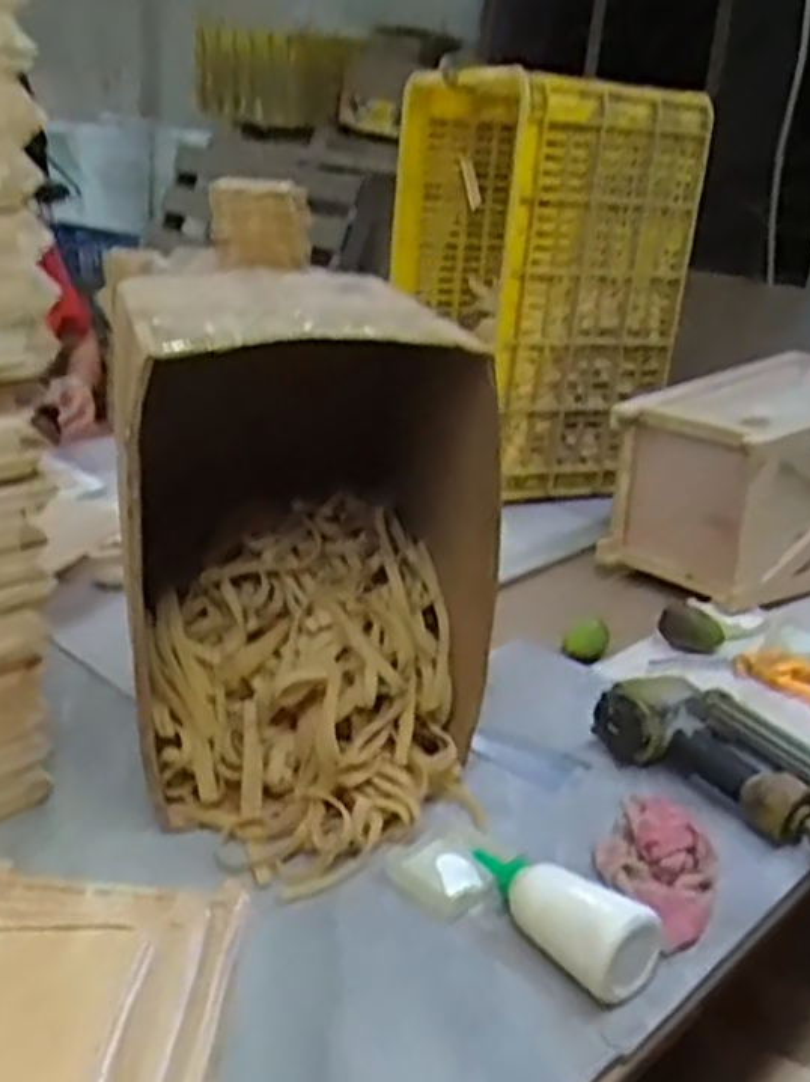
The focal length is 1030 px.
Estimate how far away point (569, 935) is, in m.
0.692
